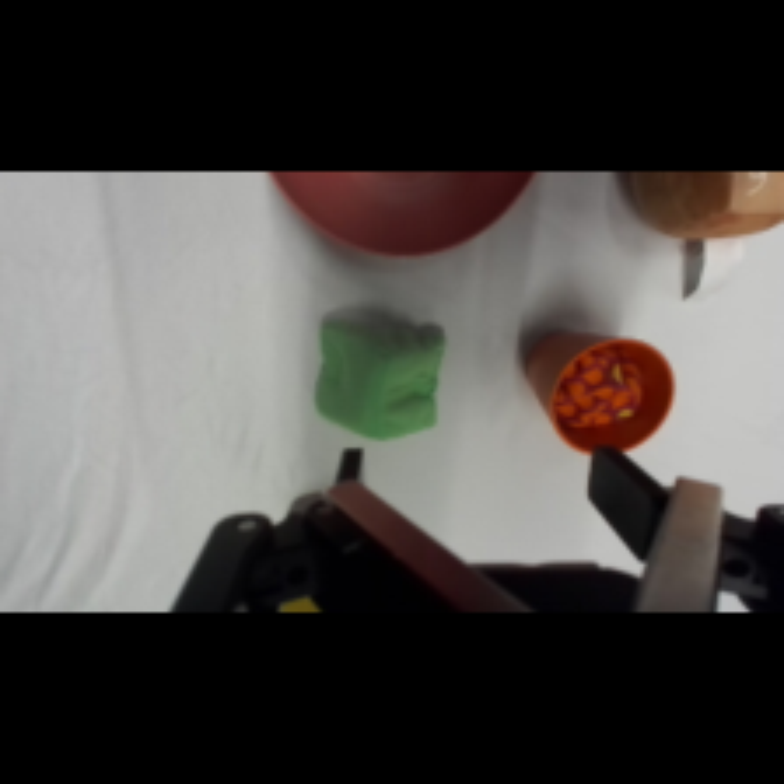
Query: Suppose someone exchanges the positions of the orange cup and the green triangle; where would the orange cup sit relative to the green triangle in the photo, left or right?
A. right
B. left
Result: B.
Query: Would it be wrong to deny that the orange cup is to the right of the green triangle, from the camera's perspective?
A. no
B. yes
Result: B.
